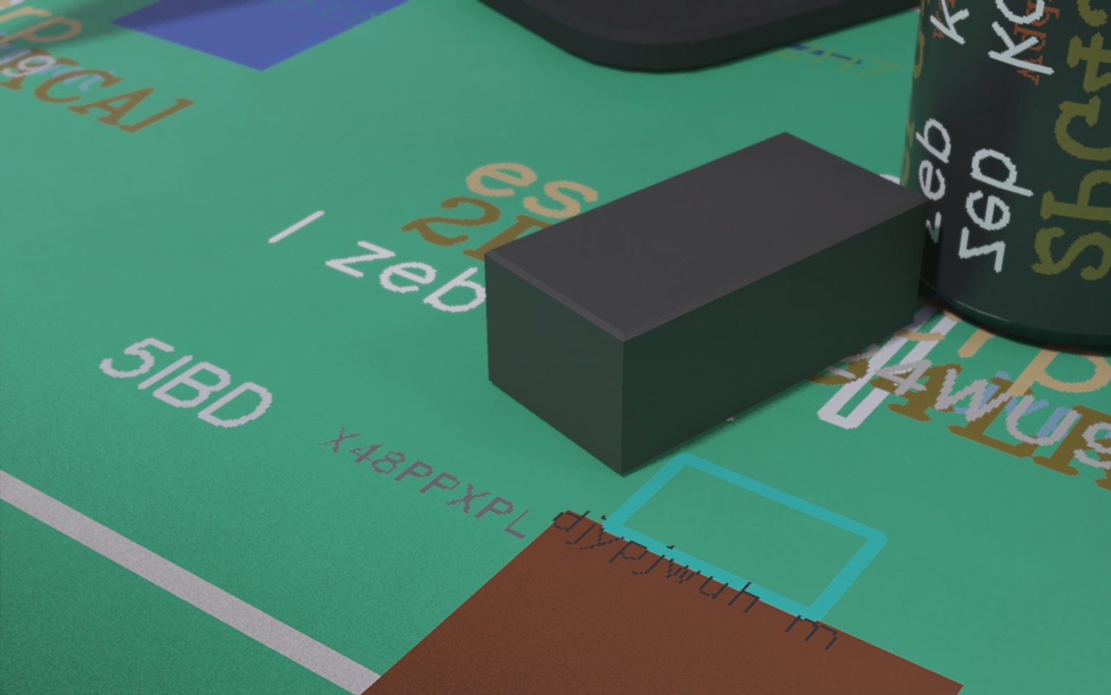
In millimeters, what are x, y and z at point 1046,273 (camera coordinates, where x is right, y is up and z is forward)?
(80, 12, 269)

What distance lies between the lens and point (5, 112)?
362 millimetres

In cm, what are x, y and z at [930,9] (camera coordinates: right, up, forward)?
(6.1, 5.5, 27.1)

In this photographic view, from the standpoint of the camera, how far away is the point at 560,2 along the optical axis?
38.7cm

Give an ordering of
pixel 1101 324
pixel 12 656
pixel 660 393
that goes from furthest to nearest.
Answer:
pixel 1101 324
pixel 660 393
pixel 12 656

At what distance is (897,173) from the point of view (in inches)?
13.20

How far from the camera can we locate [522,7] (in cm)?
39.5

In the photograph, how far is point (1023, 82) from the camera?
256 millimetres

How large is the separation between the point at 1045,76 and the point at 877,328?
0.167 feet

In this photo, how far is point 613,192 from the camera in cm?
32.9

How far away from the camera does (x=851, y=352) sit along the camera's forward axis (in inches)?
10.94

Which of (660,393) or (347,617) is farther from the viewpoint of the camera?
(660,393)

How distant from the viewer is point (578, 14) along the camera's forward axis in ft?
1.250

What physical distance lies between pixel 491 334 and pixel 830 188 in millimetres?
62

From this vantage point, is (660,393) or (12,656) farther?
(660,393)

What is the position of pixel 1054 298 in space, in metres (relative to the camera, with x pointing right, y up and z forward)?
(0.082, 0.008, 0.271)

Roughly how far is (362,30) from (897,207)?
17.4 centimetres

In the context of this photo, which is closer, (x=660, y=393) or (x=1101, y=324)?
(x=660, y=393)

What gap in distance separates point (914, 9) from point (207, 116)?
175 mm

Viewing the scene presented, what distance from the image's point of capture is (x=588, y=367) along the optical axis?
247mm

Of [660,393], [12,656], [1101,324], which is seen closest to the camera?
[12,656]

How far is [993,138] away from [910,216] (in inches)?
0.72
